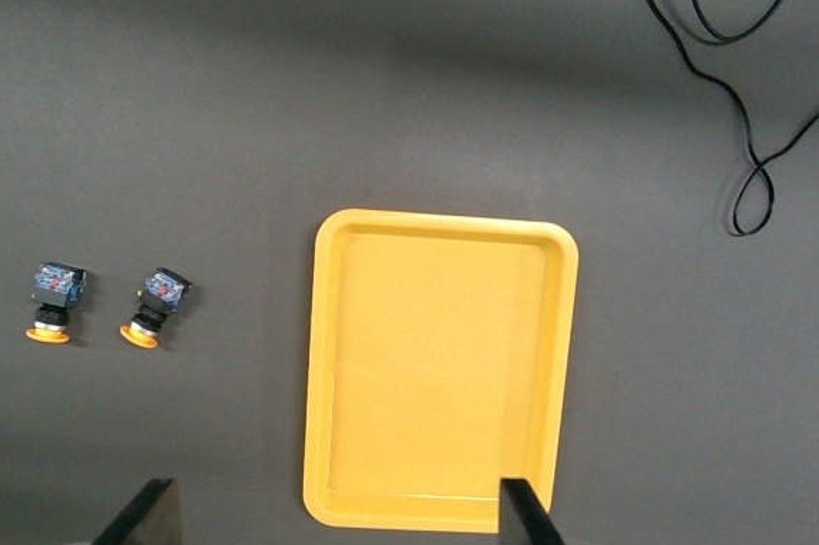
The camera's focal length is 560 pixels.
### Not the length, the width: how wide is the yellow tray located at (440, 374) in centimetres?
26.6 cm.

